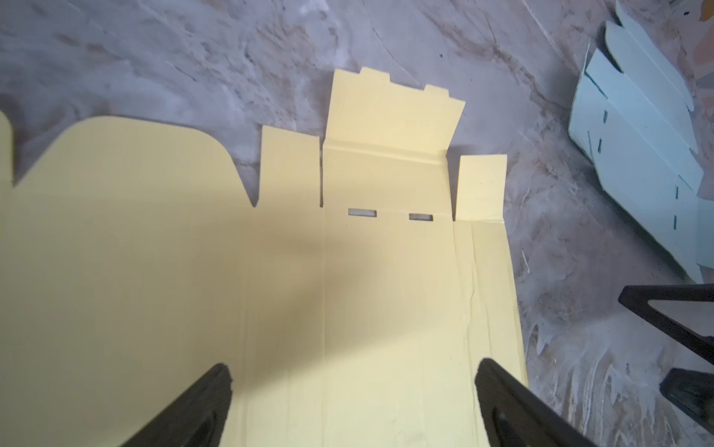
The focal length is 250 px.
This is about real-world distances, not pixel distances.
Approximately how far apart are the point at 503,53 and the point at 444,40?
0.240ft

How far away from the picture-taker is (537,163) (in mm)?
239

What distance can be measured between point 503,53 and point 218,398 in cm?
33.8

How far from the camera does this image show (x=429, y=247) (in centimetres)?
18.2

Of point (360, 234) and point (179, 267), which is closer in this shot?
point (179, 267)

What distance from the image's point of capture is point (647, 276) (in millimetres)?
268

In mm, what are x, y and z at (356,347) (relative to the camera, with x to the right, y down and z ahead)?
(2, 63, 152)

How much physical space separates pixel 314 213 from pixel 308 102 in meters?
0.07

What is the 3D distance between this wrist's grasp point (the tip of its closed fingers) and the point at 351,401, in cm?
6.5

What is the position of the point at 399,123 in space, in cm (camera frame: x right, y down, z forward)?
(3.4, -7.4, 17.9)

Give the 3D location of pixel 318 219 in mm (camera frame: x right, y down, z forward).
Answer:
(-21, -9, 158)

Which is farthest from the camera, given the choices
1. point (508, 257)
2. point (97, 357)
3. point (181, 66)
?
point (508, 257)

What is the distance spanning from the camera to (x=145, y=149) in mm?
133

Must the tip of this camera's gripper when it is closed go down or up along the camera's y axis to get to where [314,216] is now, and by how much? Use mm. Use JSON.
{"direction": "up", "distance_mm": 62}

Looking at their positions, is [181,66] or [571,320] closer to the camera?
[181,66]

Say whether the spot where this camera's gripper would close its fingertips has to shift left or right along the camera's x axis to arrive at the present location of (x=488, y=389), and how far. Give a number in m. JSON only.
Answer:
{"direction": "right", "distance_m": 0.047}

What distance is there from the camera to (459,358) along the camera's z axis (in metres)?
0.17

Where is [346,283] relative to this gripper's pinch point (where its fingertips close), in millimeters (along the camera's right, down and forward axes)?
(-3, -23, 63)

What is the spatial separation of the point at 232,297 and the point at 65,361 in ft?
0.23

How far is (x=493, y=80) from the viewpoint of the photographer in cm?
23.9

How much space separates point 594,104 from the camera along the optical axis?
0.945 ft

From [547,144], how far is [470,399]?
234mm

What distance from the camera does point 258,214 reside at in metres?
0.15

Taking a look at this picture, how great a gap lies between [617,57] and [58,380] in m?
0.57

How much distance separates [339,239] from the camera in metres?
0.16

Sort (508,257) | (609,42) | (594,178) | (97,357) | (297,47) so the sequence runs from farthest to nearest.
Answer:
(609,42) > (594,178) > (508,257) > (297,47) > (97,357)

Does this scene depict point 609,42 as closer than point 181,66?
No
